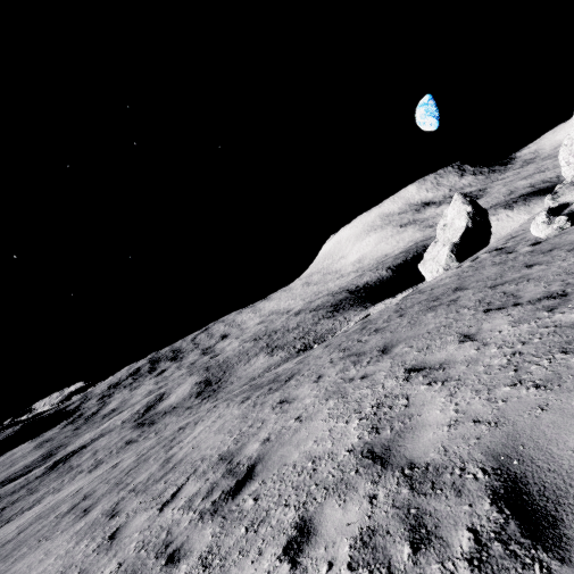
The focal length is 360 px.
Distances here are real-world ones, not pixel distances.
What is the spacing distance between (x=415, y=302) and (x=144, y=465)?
10.2 metres

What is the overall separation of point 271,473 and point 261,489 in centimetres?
36

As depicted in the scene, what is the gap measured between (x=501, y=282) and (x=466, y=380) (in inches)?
202

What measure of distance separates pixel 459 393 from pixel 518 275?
5.44 meters

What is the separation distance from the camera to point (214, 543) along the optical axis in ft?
13.6

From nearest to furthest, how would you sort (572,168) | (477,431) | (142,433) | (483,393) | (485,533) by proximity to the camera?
(485,533) < (477,431) < (483,393) < (572,168) < (142,433)

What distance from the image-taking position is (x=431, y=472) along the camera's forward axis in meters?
3.19

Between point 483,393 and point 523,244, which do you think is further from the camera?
point 523,244

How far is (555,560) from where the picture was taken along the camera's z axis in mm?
1916

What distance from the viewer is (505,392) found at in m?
3.71

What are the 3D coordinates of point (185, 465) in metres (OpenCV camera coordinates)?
(-2.28, 4.03, 8.37)

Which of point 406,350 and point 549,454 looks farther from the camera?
point 406,350

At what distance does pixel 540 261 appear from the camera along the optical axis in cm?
847

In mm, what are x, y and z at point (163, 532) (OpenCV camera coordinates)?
(-1760, 3491, 5302)

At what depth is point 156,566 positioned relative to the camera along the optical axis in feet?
14.5

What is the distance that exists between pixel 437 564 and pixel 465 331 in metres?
4.66

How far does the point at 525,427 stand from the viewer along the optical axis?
9.92 feet

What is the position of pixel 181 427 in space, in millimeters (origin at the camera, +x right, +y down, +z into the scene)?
(-4393, 5864, 15367)

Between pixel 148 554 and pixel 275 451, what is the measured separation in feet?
6.90

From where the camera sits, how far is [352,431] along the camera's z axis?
4.94 metres

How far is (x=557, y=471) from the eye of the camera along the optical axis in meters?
2.44

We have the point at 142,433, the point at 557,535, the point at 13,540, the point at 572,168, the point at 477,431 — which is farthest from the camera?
the point at 142,433
